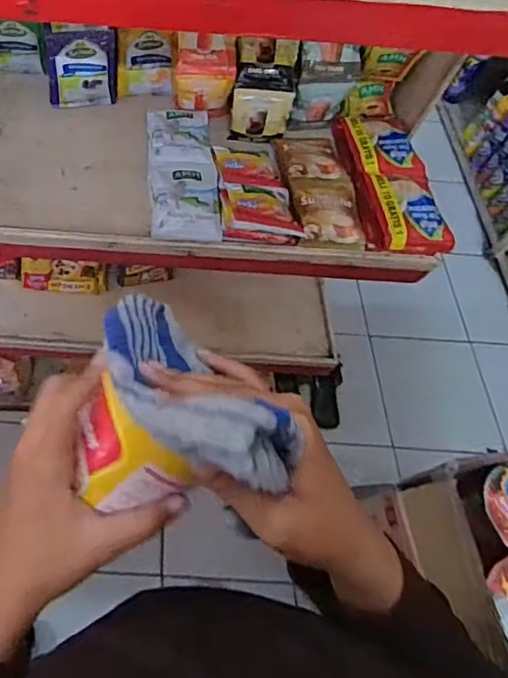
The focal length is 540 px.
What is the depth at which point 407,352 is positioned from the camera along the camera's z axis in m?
1.804

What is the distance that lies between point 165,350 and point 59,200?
401mm

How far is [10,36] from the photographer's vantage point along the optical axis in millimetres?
670

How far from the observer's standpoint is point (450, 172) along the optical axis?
7.065ft

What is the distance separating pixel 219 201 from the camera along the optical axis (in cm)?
69.6

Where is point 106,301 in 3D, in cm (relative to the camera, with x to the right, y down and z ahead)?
(-29.4, -8.1, 106.5)

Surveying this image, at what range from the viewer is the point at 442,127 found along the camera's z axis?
2196 mm

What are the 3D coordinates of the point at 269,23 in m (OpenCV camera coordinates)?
(0.016, -0.247, 0.387)

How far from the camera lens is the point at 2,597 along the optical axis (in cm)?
35.1

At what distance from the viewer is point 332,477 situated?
14.13 inches

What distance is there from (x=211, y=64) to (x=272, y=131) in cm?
13.5

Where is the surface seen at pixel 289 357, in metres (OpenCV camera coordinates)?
(0.054, 0.012, 1.086)

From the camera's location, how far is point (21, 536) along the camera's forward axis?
0.353 m

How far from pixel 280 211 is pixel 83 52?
1.156ft

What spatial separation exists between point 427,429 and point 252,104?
4.016 ft

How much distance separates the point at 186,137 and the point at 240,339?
20.73 inches

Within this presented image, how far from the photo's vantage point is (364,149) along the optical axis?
777 millimetres

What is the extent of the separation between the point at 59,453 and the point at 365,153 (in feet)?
1.984
